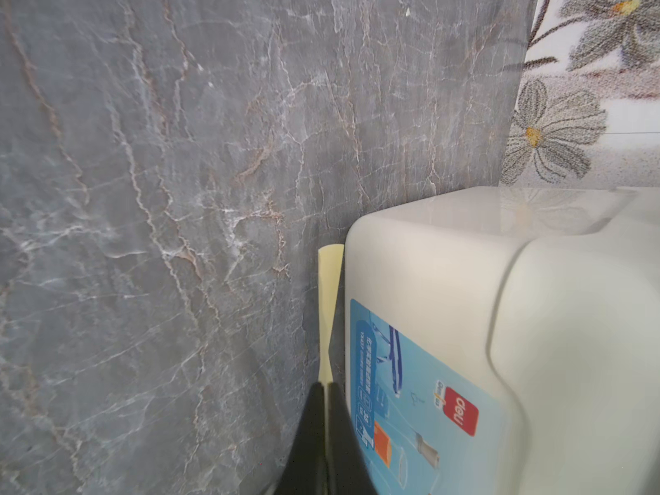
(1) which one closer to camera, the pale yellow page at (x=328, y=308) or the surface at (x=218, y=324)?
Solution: surface at (x=218, y=324)
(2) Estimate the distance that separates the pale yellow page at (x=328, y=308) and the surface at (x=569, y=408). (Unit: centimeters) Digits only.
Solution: 12.9
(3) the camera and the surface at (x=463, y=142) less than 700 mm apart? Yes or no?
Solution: yes
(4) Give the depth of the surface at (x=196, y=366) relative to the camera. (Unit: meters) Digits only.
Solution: 0.153
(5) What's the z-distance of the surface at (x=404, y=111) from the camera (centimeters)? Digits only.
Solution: 21.6
